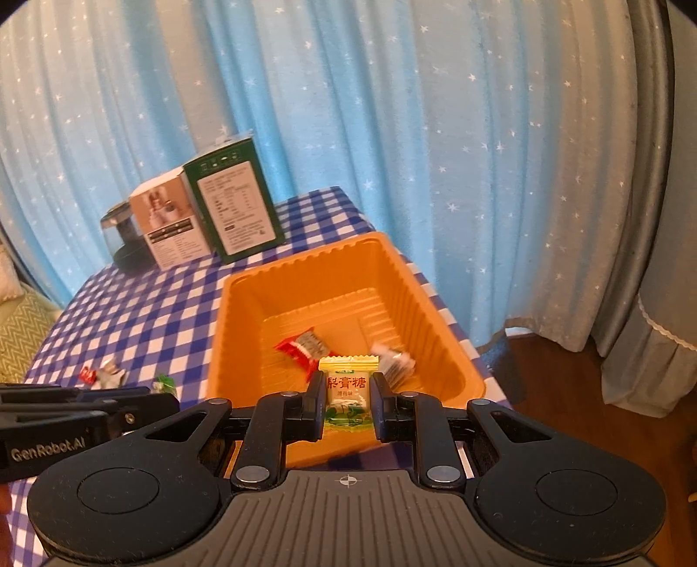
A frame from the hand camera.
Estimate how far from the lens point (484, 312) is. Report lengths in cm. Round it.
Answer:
104 centimeters
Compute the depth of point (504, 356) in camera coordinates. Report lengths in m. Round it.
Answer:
1.18 meters
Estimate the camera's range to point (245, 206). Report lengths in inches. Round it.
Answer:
21 inches
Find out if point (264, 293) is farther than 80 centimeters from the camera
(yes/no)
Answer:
no
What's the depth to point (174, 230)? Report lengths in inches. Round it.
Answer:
23 inches
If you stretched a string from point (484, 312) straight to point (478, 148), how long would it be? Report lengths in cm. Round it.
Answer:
55 centimeters
